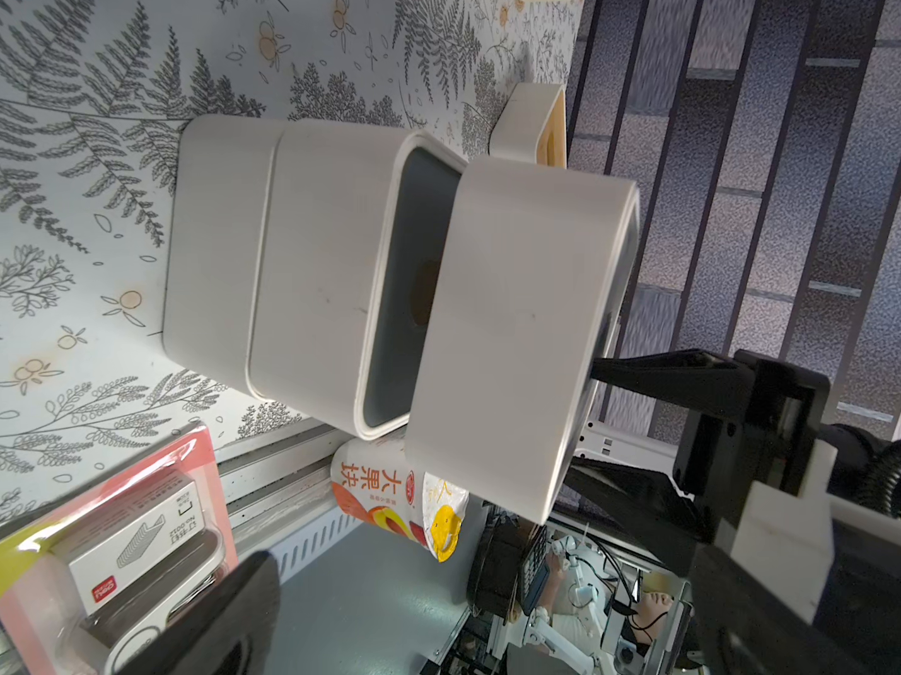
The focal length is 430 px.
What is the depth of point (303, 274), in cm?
17.3
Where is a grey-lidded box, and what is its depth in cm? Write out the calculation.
Pixel: (524, 329)
Opposite edges: (488, 499), (558, 168)
Span in pixels = sqrt((558 - 488)**2 + (499 - 168)**2) = 338 px
Actual span ~ 11.3 cm
Distance from the camera = focal length * actual span / span in pixels = 430 * 11.3 / 338 = 14.4 cm
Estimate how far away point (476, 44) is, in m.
0.434
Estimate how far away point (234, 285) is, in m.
0.189
